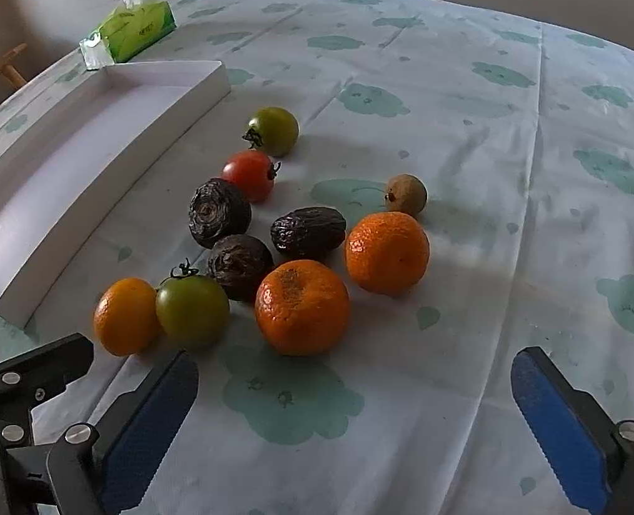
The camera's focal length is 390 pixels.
- Identify whichever of the surface at (215, 17) and the surface at (306, 34) lies farther from the camera.
- the surface at (215, 17)
- Estimate how far from the lens the surface at (489, 162) is.
- 238 millimetres
- How far into the scene is the surface at (478, 90), counting from the camera?
- 296 millimetres
- Depth of the surface at (329, 512) from the viewer?
- 131 millimetres
- Find the depth of the surface at (335, 282).
- 165 millimetres
- What's the distance to the surface at (611, 288) from the camera position?
- 167 millimetres
